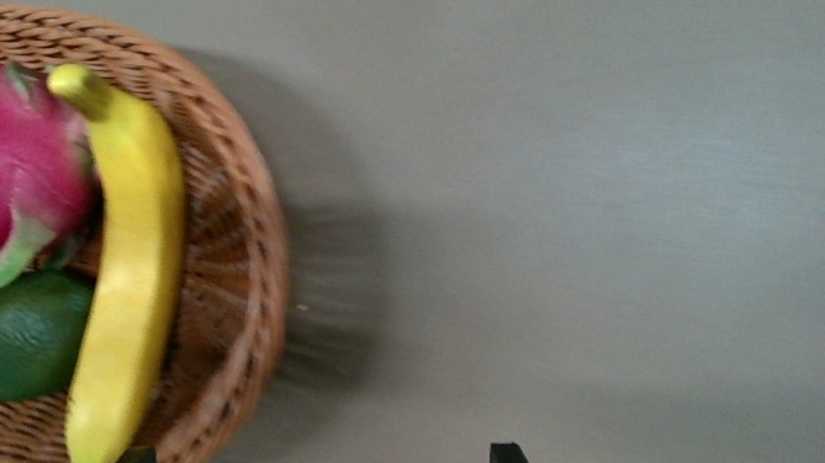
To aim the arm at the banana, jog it 9.6 cm to the left and 9.3 cm up.
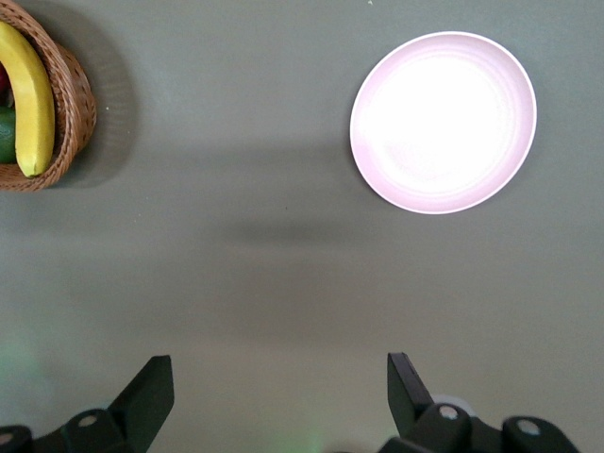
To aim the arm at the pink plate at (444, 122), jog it 17.3 cm to the right and 15.1 cm up.
